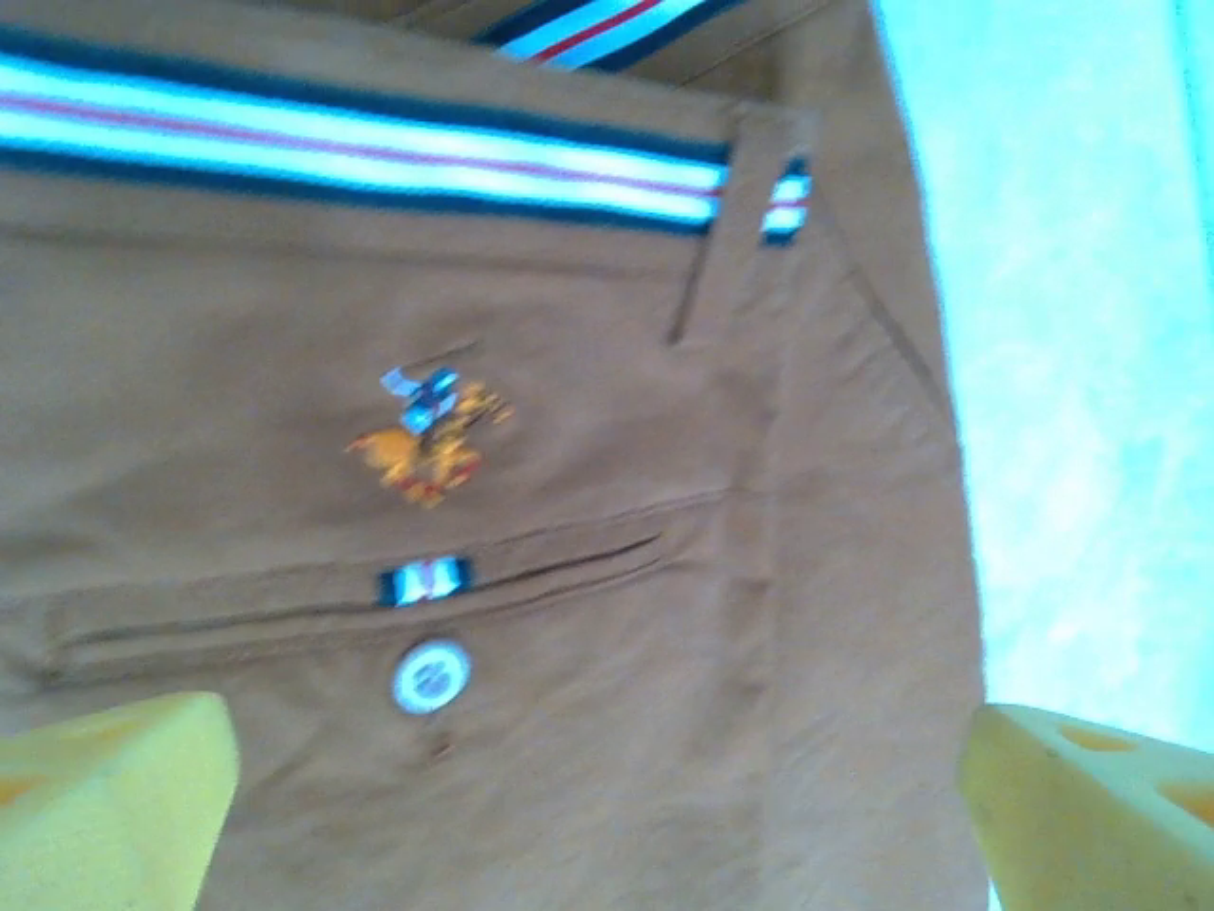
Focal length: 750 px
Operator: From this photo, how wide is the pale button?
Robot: Around 1.7 centimeters
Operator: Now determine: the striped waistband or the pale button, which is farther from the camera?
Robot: The pale button
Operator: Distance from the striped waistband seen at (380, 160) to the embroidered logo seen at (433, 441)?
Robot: Around 5.4 centimeters
